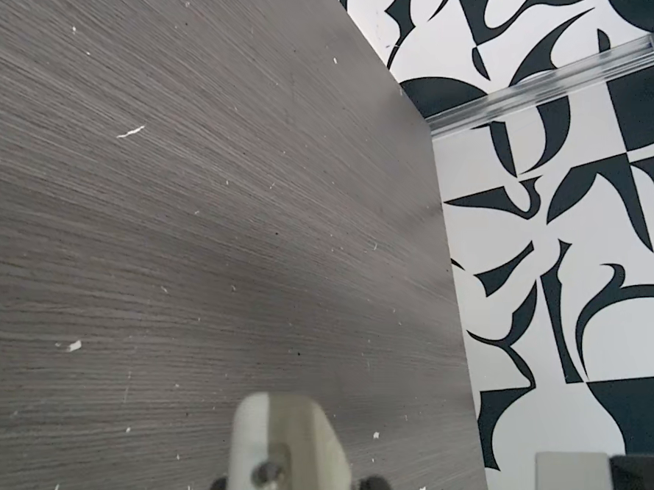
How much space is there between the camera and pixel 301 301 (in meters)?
0.403

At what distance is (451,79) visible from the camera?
0.884 metres

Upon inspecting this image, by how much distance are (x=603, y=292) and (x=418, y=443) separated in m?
0.431

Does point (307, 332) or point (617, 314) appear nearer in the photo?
point (307, 332)

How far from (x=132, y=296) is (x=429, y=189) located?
666 mm

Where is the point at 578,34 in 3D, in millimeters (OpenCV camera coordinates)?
(404, -320, 817)

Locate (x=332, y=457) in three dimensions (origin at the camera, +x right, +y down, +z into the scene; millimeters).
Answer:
(1, 33, 83)

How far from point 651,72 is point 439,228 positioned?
416 mm

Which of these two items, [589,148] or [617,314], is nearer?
[617,314]

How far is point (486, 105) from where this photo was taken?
0.936 m

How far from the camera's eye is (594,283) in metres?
0.811

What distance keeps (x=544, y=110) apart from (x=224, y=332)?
0.802 meters

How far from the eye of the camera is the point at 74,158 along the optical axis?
23.7 cm

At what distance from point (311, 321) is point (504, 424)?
0.555 m

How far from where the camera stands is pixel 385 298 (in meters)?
0.567

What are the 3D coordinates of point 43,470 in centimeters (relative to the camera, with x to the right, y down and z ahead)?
(-11.6, 8.6, 19.7)

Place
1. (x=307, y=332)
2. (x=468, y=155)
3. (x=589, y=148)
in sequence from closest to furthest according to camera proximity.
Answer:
1. (x=307, y=332)
2. (x=589, y=148)
3. (x=468, y=155)

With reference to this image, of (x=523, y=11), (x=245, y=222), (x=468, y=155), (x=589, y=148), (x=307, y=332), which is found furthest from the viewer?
(x=468, y=155)

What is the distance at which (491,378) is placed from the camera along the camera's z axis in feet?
2.790

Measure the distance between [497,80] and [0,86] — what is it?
33.58 inches

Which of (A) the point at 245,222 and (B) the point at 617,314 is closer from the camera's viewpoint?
(A) the point at 245,222

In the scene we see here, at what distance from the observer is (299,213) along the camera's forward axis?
1.410ft

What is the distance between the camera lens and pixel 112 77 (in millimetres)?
269
